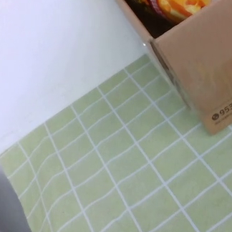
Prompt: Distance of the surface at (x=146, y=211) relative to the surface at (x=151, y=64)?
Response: 24.0 centimeters.

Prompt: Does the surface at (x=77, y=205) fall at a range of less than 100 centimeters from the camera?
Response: Yes.

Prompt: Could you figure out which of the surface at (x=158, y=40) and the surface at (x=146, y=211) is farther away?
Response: The surface at (x=146, y=211).

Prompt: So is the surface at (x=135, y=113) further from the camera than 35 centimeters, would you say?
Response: Yes.

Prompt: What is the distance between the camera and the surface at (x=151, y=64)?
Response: 62.7 centimeters.

